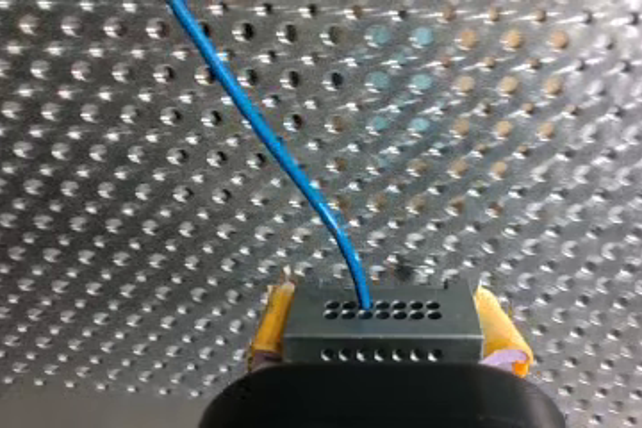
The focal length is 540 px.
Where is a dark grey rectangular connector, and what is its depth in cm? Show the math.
Location: (418, 327)
Opposite edges: (288, 321), (478, 321)
Span in pixels = 478 - 288 = 190 px
Actual span ≈ 4.1 cm
Distance from the camera = focal length × actual span / span in pixels = 540 × 4.1 / 190 = 11.7 cm
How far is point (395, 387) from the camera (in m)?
0.082
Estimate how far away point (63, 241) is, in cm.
29.8
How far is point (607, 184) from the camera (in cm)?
26.5
